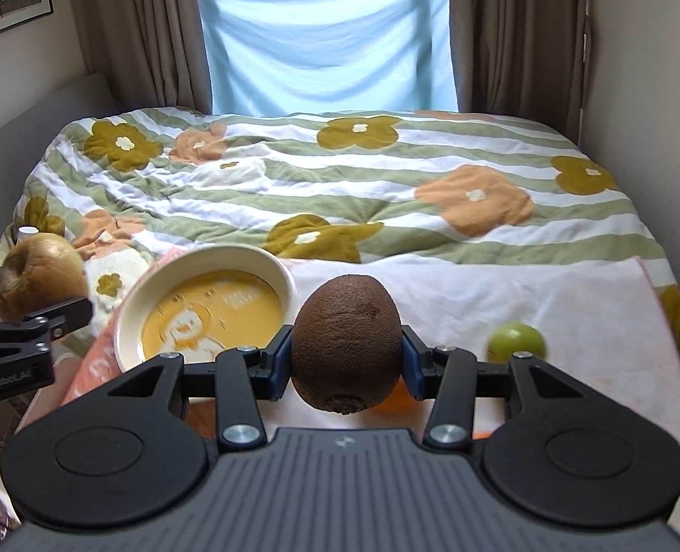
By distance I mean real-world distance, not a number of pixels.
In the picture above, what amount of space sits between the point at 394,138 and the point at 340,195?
0.308 metres

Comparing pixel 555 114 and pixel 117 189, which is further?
pixel 555 114

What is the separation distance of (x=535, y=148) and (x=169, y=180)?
1.174m

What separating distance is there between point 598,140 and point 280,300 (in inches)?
51.52

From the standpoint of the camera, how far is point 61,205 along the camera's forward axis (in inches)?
32.12

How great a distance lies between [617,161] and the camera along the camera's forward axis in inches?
34.66

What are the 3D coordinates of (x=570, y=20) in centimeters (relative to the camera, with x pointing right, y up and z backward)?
(87.8, 94.2, -83.2)

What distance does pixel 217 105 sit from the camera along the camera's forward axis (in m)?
1.511

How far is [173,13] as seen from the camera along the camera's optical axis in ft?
3.430

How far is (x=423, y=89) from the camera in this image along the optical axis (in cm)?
136.0

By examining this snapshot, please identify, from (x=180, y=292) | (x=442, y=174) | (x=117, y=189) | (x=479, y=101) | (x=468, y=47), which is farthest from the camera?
(x=479, y=101)

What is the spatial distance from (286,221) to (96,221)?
23.58 inches

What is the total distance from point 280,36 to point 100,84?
0.896m

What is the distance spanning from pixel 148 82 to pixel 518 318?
5.476ft

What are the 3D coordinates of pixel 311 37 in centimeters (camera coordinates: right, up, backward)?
(-12.6, 101.2, -124.7)

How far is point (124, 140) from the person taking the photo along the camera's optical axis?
3.437 feet

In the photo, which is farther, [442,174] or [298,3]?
[298,3]

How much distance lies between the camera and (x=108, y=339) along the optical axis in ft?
1.099

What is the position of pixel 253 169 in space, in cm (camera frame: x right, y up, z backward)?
(-24.9, 30.5, -95.8)

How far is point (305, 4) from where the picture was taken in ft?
3.751

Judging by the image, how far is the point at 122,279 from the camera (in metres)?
0.685

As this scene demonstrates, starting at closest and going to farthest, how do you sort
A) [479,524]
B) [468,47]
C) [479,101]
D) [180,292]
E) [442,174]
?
[479,524] → [180,292] → [442,174] → [468,47] → [479,101]

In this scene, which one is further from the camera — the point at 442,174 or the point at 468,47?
the point at 468,47
